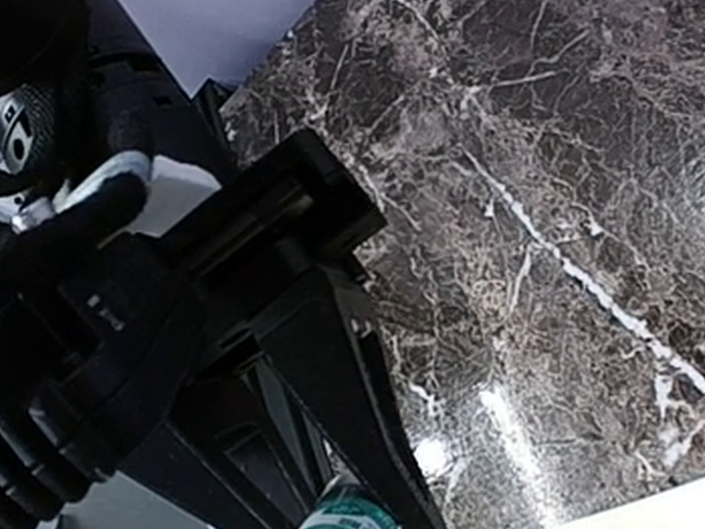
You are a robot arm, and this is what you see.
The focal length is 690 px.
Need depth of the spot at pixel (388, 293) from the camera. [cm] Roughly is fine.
Approx. 44 centimetres.
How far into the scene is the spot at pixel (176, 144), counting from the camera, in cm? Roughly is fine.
Approx. 17 centimetres.
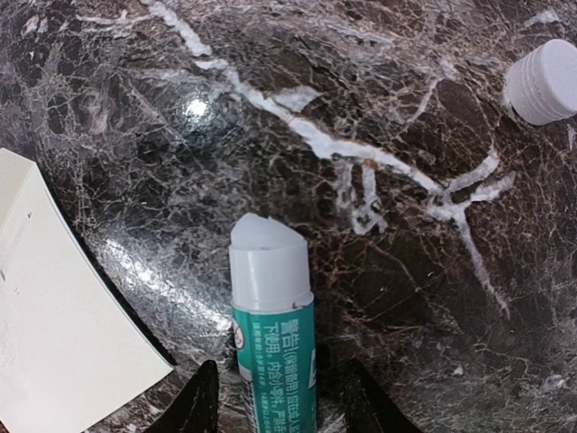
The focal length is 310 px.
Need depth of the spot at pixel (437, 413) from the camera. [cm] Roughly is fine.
Approx. 9 centimetres.
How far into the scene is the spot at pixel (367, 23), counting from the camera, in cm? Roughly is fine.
Approx. 8 centimetres.
